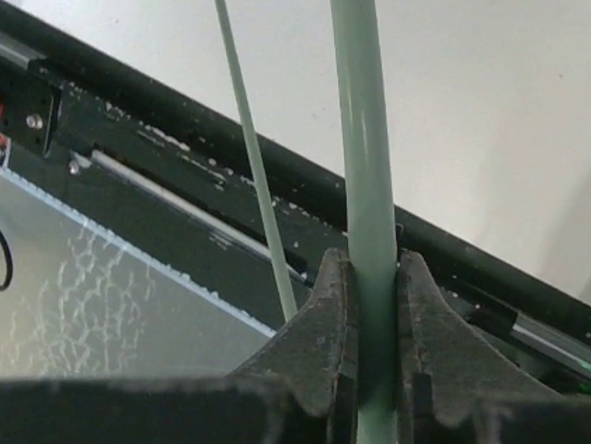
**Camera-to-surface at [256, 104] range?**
49.1 cm.

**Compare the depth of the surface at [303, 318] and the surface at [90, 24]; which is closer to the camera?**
The surface at [303, 318].

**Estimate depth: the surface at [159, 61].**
52.1 cm.

